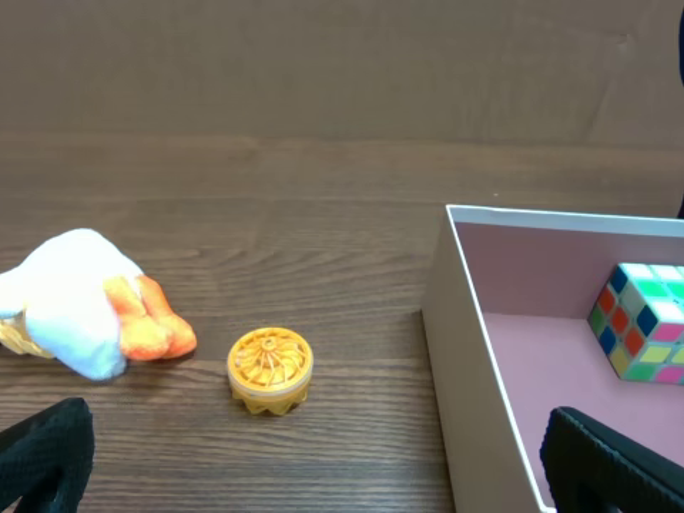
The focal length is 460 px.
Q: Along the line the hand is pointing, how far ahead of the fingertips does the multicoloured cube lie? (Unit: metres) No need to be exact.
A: 0.16 m
